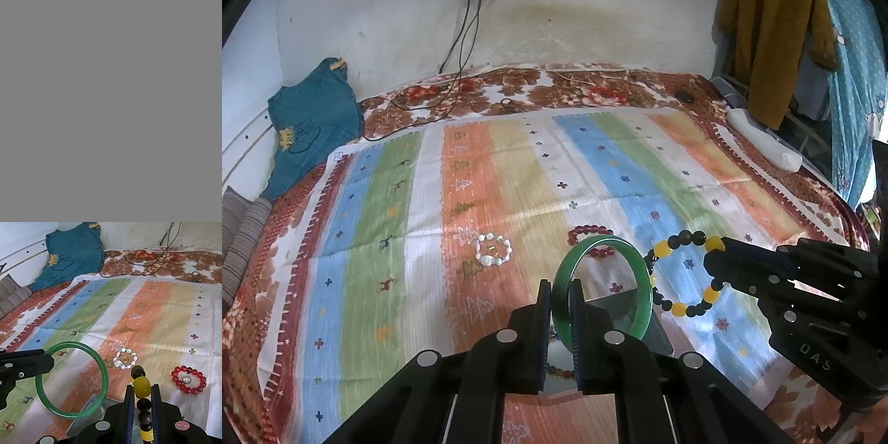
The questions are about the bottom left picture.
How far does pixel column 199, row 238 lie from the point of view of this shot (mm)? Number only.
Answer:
836
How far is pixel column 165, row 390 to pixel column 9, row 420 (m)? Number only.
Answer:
0.360
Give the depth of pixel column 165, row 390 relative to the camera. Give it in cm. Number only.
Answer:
33.6
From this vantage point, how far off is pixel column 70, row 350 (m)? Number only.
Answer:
0.493
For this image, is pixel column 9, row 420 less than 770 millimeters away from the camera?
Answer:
yes
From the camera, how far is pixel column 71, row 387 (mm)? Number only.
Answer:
387
